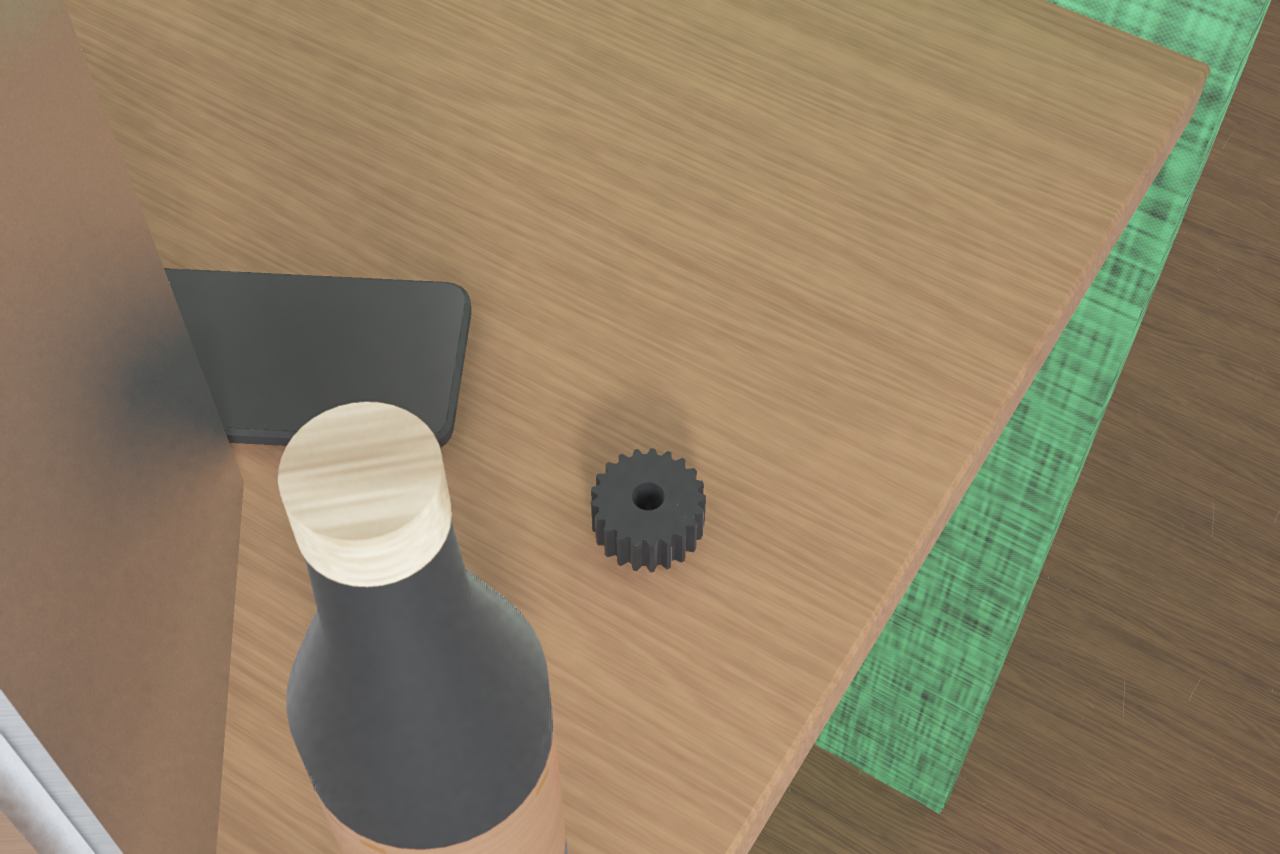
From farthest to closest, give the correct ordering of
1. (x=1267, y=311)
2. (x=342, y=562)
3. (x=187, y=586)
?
(x=1267, y=311) > (x=187, y=586) > (x=342, y=562)

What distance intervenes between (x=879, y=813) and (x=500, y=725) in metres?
1.065

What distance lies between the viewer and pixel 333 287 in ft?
2.015

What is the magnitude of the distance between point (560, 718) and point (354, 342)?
0.532ft

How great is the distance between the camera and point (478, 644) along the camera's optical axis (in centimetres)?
35.2

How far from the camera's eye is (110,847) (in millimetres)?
402

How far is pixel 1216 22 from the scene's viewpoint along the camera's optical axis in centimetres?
67.3

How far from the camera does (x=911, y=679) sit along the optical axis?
1.228 meters

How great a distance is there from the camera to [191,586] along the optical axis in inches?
19.36

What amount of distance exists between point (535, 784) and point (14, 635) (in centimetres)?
12.3

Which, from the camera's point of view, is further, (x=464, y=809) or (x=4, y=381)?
(x=464, y=809)

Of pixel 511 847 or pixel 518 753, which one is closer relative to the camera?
pixel 518 753

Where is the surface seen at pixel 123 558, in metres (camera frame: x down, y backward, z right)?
(0.033, -0.421, -0.130)

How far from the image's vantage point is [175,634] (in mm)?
470

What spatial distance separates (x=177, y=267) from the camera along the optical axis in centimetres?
63.0

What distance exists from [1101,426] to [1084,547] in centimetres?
13.7

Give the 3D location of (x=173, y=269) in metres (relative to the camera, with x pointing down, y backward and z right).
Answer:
(-0.058, -0.620, -0.173)
